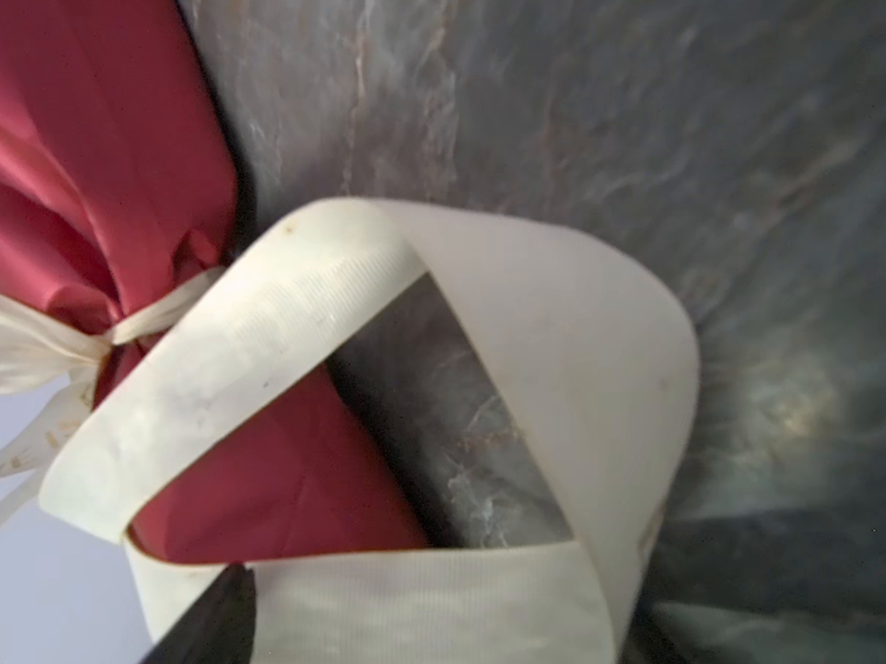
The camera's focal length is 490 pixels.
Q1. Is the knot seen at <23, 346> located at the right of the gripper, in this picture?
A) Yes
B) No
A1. B) No

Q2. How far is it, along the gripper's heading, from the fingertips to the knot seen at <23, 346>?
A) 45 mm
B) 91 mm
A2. A) 45 mm

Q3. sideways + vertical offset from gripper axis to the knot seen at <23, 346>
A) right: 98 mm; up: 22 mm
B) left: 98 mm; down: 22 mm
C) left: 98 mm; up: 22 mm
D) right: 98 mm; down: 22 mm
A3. C) left: 98 mm; up: 22 mm

